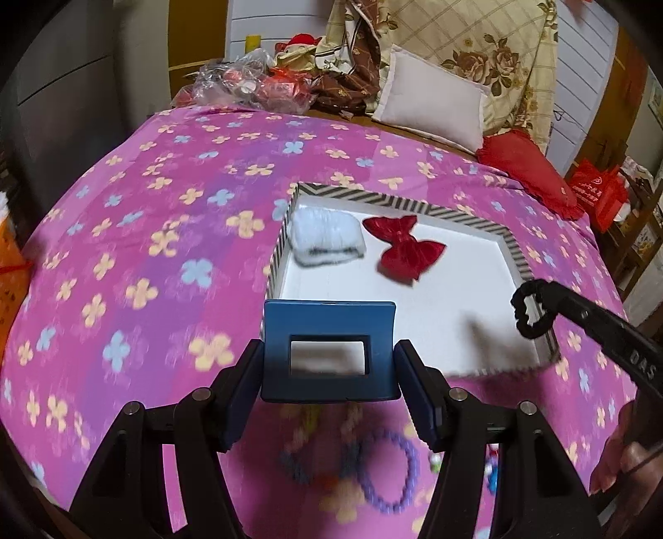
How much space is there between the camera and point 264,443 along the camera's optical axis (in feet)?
0.541

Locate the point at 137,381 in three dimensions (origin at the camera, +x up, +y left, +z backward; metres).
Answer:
(-0.094, 0.178, -0.169)

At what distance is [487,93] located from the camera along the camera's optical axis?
678 millimetres

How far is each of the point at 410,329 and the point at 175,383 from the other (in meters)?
0.228

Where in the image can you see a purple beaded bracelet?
(389, 473)

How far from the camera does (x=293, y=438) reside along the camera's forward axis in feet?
0.560

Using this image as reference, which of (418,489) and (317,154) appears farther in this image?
(317,154)

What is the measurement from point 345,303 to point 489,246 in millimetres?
337

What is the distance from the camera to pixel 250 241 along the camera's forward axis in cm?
28.4

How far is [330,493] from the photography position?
0.146 metres

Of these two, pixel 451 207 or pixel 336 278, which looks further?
pixel 451 207

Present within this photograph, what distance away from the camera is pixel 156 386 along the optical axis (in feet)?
0.564

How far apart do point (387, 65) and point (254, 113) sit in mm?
549

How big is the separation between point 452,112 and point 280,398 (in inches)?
37.32

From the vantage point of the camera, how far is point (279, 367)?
0.109 m

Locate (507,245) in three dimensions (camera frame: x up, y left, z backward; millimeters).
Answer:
(52, -275, -329)

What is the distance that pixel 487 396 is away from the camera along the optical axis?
206 mm

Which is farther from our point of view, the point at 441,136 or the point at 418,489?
the point at 441,136
